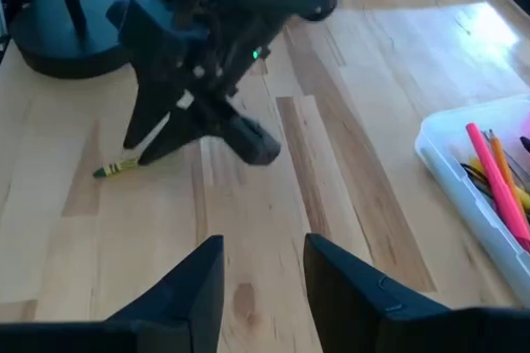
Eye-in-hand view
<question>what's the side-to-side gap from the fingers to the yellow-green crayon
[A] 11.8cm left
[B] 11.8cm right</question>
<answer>[A]</answer>
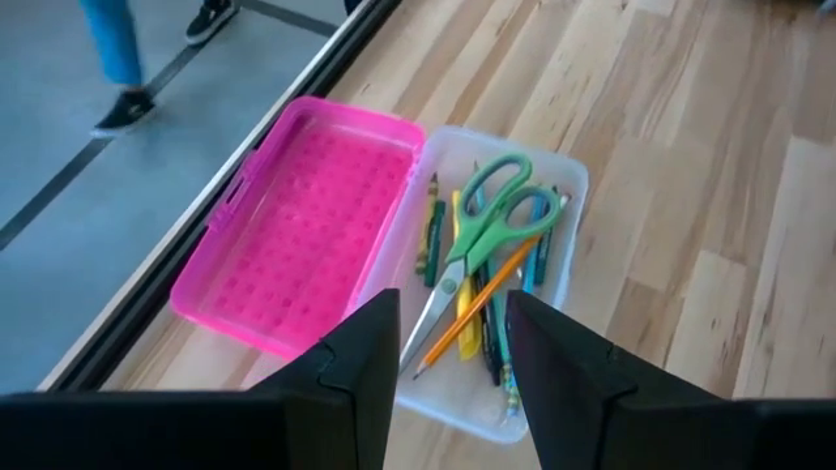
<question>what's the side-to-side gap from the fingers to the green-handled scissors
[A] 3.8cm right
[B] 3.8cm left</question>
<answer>[A]</answer>
